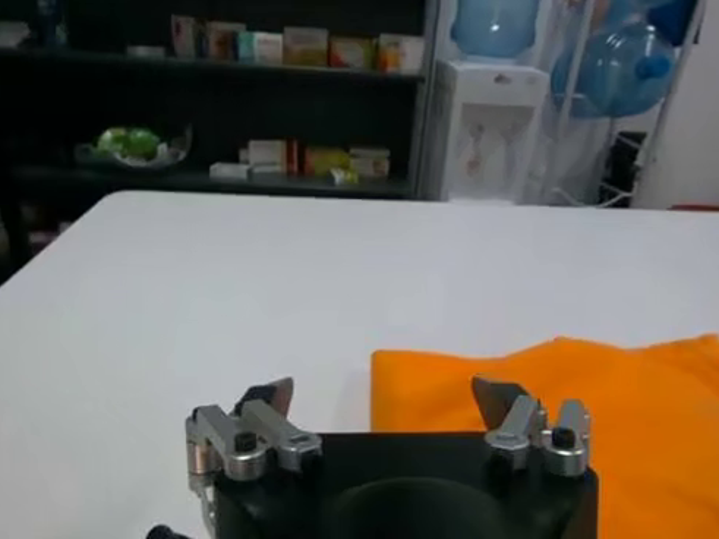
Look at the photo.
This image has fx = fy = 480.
Pixel (369, 286) and the shirt located at (624, 418) differ in depth, and the closer of them is the shirt located at (624, 418).
Pixel (614, 346) and pixel (46, 445) differ in depth, and the closer of them is pixel (46, 445).
Pixel (546, 43) and pixel (507, 361) differ in depth, and the closer of them is pixel (507, 361).
The image puts pixel (472, 352) at a depth of 14 inches.
